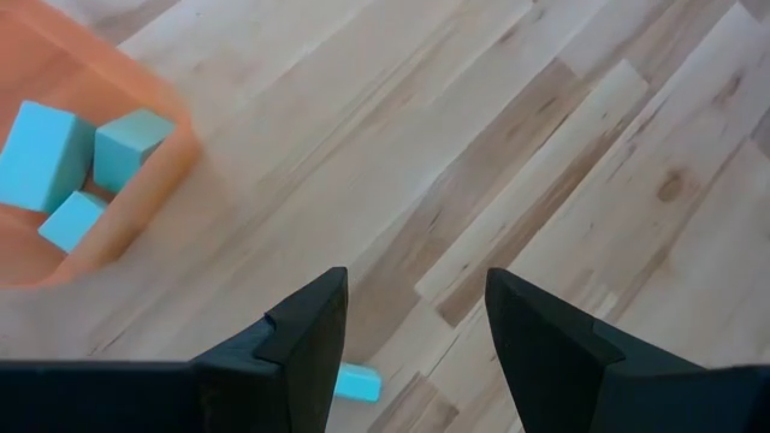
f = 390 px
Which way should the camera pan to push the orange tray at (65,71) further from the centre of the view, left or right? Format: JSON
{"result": "right"}
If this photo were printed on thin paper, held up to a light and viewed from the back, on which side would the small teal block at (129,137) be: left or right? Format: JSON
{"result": "right"}
